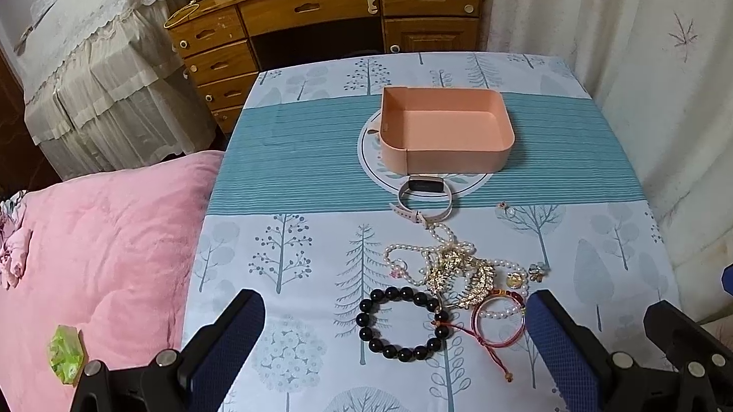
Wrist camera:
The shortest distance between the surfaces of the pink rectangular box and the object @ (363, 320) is 6 inches.
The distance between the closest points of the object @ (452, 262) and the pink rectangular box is 4 inches.
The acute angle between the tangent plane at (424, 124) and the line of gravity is 90°.
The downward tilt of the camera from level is 57°.
